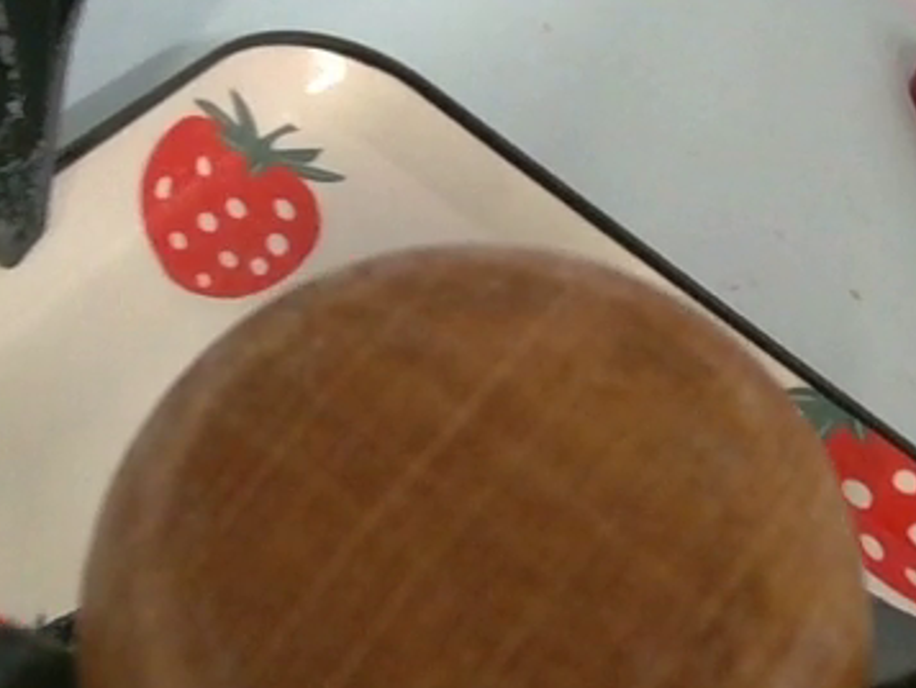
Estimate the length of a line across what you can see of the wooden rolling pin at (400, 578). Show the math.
True size ≈ 4.5 cm
Opposite edges: (85, 578), (860, 578)
Apparent size = 860 − 85 = 775 px
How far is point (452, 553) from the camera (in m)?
0.06
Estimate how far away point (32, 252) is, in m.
0.24
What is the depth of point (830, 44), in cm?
50.3
